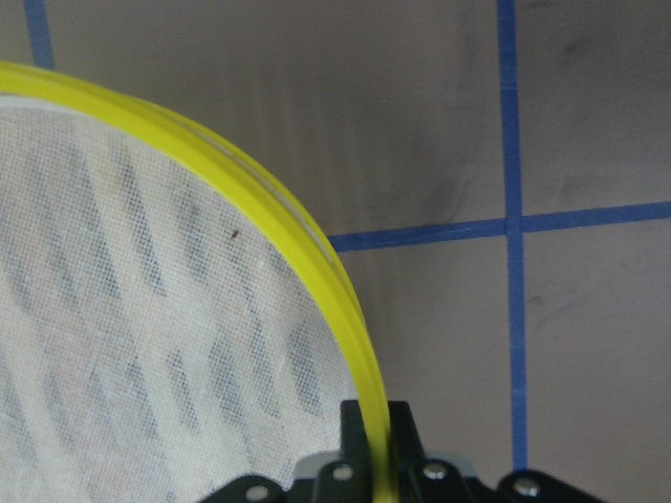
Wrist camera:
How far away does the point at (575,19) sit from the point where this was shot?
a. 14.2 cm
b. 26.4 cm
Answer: b
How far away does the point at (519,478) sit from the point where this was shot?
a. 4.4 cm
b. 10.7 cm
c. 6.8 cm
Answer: b
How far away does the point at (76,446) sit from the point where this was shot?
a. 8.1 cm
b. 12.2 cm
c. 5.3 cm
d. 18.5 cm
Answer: d
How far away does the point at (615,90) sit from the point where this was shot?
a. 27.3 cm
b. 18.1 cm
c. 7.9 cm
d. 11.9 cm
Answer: a
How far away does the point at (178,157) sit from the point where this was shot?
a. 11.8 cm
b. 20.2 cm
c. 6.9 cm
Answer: a
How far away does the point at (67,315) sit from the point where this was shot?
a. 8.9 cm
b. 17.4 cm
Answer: b
